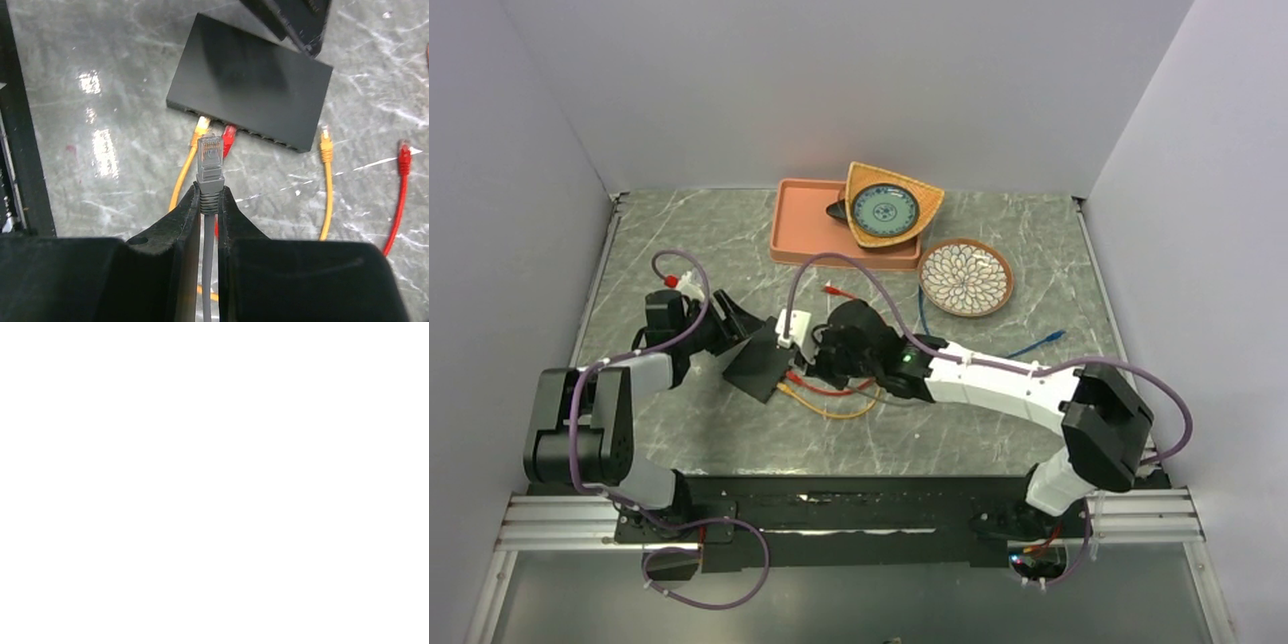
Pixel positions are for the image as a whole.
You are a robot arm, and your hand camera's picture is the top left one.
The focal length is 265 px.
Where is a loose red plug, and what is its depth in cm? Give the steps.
Location: (403, 151)
Edges: (404, 139), (404, 175)
Apparent size = 175 − 139 = 36 px
Physical size ≈ 4.4 cm
Distance from the camera = focal length × physical size / apparent size = 265 × 4.4 / 36 = 32.4 cm
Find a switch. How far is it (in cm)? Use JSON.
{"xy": [251, 80], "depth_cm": 27.3}
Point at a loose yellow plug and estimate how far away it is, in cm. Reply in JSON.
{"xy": [326, 144], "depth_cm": 29.7}
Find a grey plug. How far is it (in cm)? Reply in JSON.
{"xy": [210, 156], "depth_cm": 13.0}
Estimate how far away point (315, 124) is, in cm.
28.0
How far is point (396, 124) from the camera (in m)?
0.33
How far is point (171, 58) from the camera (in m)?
0.29
